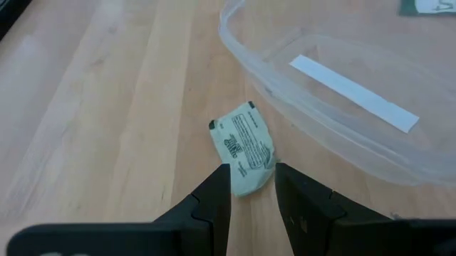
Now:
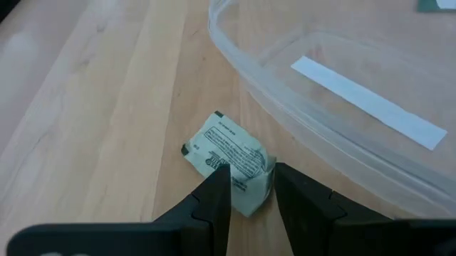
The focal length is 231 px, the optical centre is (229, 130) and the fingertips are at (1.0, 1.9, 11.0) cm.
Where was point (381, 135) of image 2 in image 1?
[366, 121]
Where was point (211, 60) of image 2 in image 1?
[218, 59]
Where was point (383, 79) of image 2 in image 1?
[369, 74]
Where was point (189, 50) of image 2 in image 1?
[198, 49]
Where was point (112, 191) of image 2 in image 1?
[134, 178]
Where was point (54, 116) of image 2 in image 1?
[74, 112]
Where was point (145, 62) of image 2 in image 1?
[157, 60]
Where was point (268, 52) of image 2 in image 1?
[270, 52]
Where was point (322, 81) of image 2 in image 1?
[316, 76]
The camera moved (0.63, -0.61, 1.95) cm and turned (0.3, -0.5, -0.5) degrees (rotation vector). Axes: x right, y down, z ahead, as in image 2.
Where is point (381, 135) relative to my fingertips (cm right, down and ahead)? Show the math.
Same point in image 1: (366, 121)
Lens distortion: small
Corrected for the turn = (366, 121) rotated by (-0.3, 0.5, 0.5) degrees = (369, 123)
Parallax in x = 369 - 381 = -12 px
Pixels from centre = 369 - 229 = 140 px
Depth = (focal length * move right - pixels from centre * move ahead) / parallax = (231 * 0.63 - 140 * 1.95) / (-12) = (145.53 - 273) / (-12) = -127.47 / (-12) = 10.6 cm
Right of the camera = (x - centre x) * depth / focal length = (381 - 229) * 10.6 / 231 = 7.0 cm
Down from the camera = (y - centre y) * depth / focal length = (135 - 130) * 10.6 / 231 = 0.2 cm
Offset = (right, down, depth) - fingertips = (7.0, 0.2, 10.6) - (1.0, 1.9, 11.0) = (6.0, -1.7, -0.4) cm
Between the fingers? no
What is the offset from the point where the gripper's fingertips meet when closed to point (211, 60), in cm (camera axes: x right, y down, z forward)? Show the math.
Same point in image 1: (218, 59)
Lens distortion: small
Corrected for the turn = (218, 59) rotated by (-0.3, 0.5, 0.5) degrees = (221, 60)
Parallax in x = 221 - 211 = 10 px
Pixels from centre = 221 - 229 = -8 px
Depth = (focal length * move right - pixels from centre * move ahead) / parallax = (231 * 0.63 - (-8) * 1.95) / 10 = (145.53 - (-15.6)) / 10 = 161.13 / 10 = 16.1 cm
Right of the camera = (x - centre x) * depth / focal length = (211 - 229) * 16.1 / 231 = -1.3 cm
Down from the camera = (y - centre y) * depth / focal length = (60 - 130) * 16.1 / 231 = -4.9 cm
Offset = (right, down, depth) - fingertips = (-1.3, -4.9, 16.1) - (1.0, 1.9, 11.0) = (-2.3, -6.8, 5.1) cm
Between the fingers? no
